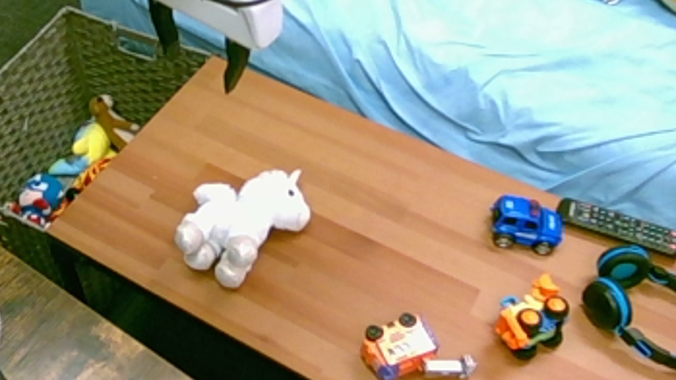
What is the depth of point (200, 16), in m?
0.805
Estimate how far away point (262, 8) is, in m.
0.742
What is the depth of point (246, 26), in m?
0.765
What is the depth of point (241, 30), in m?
0.776
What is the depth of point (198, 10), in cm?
80.0
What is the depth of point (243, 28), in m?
0.772
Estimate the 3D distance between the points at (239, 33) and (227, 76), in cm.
8.9
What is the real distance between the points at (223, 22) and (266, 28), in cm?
5.2
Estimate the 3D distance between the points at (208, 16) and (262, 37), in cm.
7.1
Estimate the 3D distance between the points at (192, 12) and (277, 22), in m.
0.097
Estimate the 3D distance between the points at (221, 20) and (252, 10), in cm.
6.0
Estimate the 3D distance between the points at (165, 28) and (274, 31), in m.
0.159
